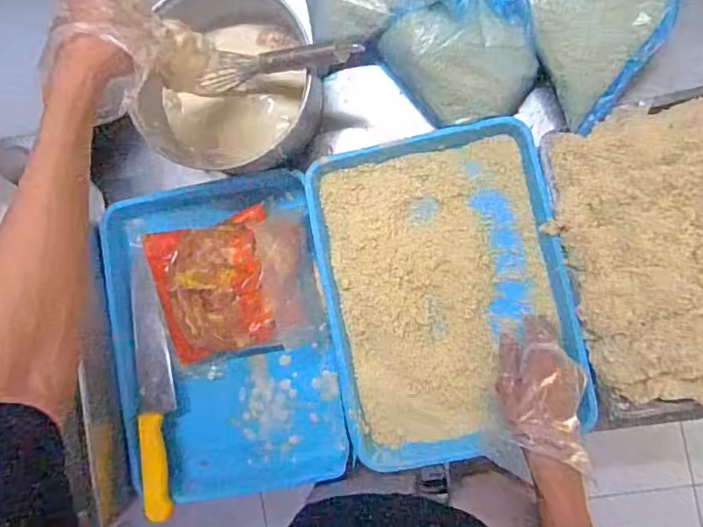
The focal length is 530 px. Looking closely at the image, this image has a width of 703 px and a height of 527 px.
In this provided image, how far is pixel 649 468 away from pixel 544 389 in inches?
46.66

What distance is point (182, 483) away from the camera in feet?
2.442

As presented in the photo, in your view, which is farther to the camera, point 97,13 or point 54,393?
point 97,13

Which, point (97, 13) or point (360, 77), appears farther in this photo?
point (360, 77)

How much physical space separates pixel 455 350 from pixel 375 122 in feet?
1.373

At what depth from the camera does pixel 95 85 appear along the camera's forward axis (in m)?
0.463

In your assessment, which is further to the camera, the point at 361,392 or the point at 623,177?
the point at 361,392

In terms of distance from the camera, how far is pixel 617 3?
1.934 ft

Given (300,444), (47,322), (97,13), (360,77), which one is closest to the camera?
(47,322)

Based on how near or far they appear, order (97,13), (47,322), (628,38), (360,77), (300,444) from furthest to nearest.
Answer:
1. (360,77)
2. (300,444)
3. (628,38)
4. (97,13)
5. (47,322)

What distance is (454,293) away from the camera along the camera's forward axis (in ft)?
2.318

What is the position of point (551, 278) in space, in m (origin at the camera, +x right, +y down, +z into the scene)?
(0.258, 0.019, 0.677)

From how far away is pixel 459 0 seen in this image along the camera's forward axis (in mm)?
627

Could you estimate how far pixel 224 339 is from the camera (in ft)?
2.328

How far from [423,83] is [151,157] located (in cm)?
41.6

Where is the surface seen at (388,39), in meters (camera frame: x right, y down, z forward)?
(0.048, -0.290, 0.677)

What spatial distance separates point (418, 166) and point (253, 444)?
0.444 meters

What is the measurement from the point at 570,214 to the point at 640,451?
45.17 inches

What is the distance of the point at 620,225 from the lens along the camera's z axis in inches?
23.65

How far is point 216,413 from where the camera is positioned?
758 millimetres

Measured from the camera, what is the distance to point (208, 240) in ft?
2.279

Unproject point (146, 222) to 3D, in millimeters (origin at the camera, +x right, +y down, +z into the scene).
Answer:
(-289, -58, 766)

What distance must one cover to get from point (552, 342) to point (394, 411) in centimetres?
23.0
